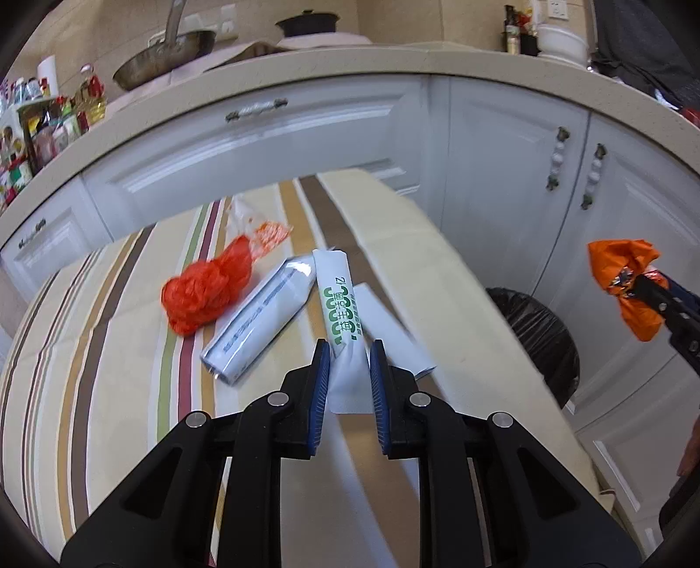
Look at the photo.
shallower of pixel <290, 285> and pixel <228, 395>: Pixel <228, 395>.
depth at pixel <289, 437>: 2.5 inches.
real distance pixel <404, 216> to pixel <131, 348>: 12.3 inches.
sensor-to-pixel <131, 348> distance: 7.3 inches.
depth of pixel <175, 384>: 6.3 inches.
